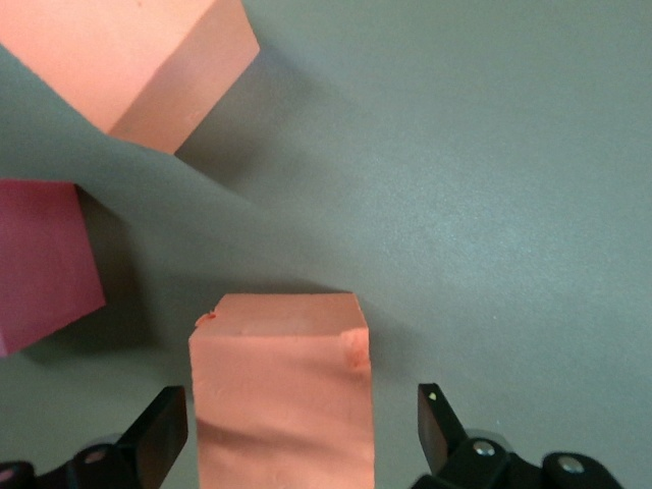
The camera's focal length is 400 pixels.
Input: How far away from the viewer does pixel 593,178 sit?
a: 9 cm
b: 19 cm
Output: b
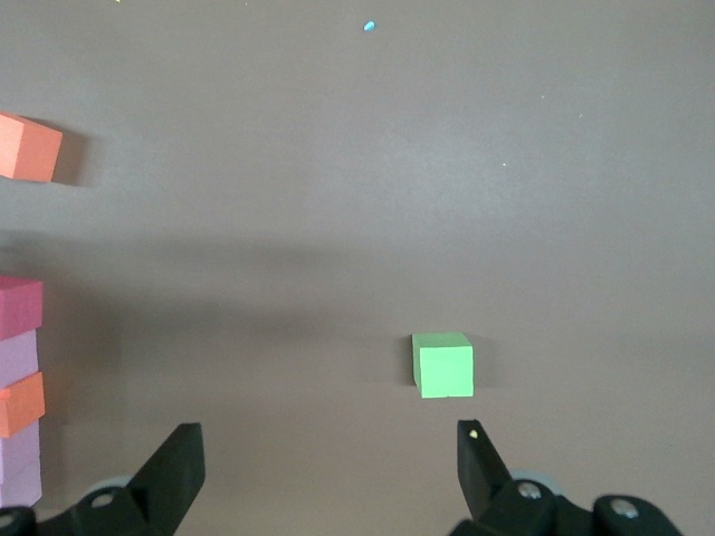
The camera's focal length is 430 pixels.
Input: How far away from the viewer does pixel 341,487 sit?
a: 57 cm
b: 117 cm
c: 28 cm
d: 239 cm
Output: a
